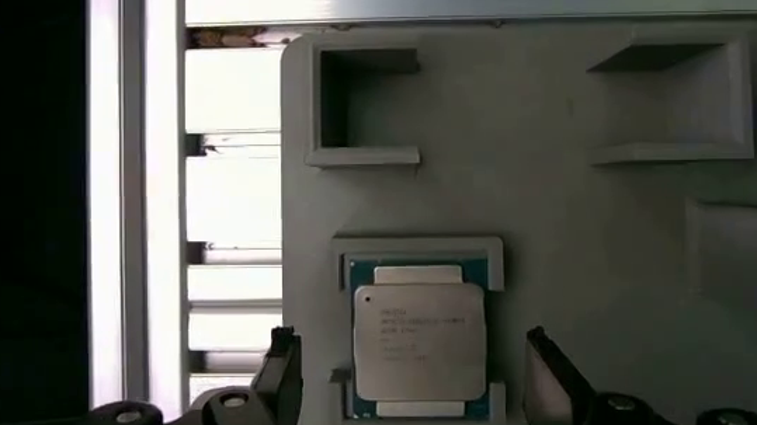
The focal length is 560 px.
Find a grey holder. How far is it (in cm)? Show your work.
Pixel: (679, 91)
Edges: (607, 101), (751, 95)
Size in pixels = √((751 - 607)² + (101 - 95)²) = 144 px
True size ≈ 4.6 cm
Distance = focal length · true size / size in pixels = 560 · 4.6 / 144 = 17.9 cm
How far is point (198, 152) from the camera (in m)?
0.208
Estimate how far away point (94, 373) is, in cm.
20.2
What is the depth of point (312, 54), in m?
0.159
